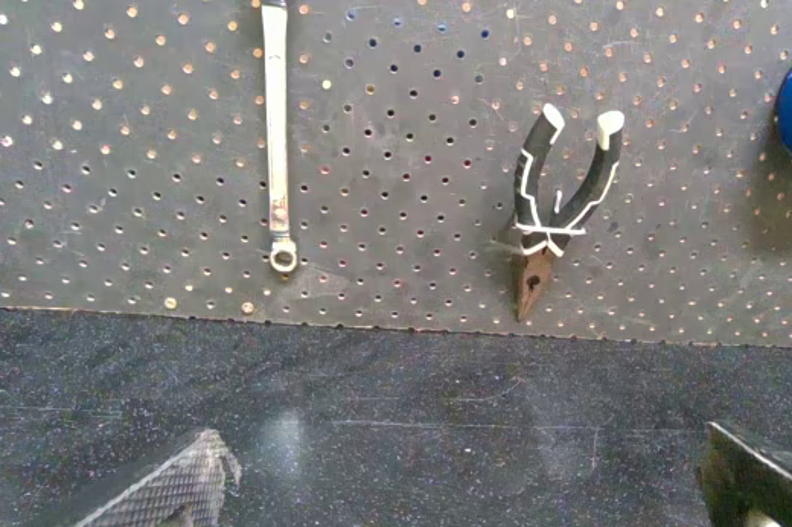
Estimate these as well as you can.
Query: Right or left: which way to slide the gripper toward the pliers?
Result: right
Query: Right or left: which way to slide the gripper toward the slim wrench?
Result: left
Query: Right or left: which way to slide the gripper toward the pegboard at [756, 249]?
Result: right
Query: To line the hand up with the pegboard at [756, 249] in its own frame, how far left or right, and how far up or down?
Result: 214 mm to the right; 75 mm down
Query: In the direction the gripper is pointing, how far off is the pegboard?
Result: 284 mm
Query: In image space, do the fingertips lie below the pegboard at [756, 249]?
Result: yes
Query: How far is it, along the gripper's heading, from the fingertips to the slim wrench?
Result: 224 mm
